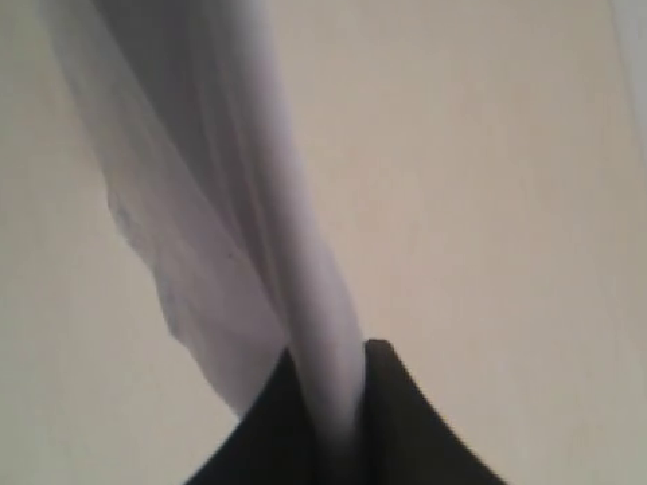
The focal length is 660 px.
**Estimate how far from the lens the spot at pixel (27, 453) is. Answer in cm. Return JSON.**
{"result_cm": 33.3}

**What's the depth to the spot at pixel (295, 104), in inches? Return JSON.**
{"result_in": 14.9}

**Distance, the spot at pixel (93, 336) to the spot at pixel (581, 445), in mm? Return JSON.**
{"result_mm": 349}

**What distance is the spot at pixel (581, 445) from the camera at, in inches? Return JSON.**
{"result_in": 19.2}

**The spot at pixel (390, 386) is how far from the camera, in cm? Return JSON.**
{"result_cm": 9.8}

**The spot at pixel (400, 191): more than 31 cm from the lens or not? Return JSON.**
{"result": true}

